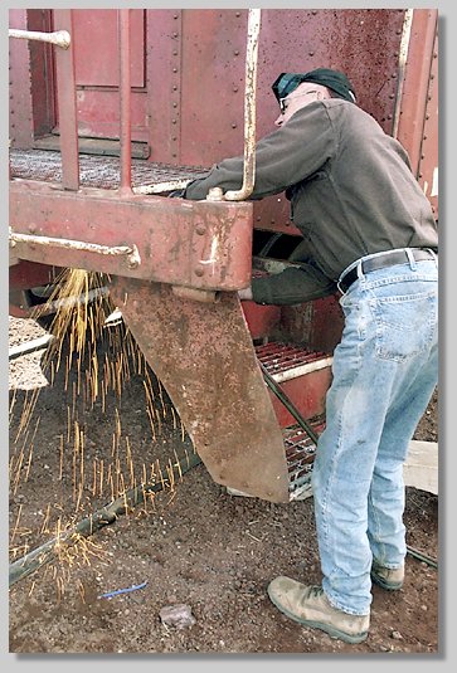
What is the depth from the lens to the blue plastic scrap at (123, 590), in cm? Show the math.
Opposite edges: (98, 598), (147, 584)
Real size parallel to the image plane ≈ 21.5 cm
Apparent size = √((147 - 98)² + (598 - 584)²) = 51 px
Focal length ≈ 730 px
Depth = focal length · real size / apparent size = 730 · 21.5 / 51 = 307.7 cm
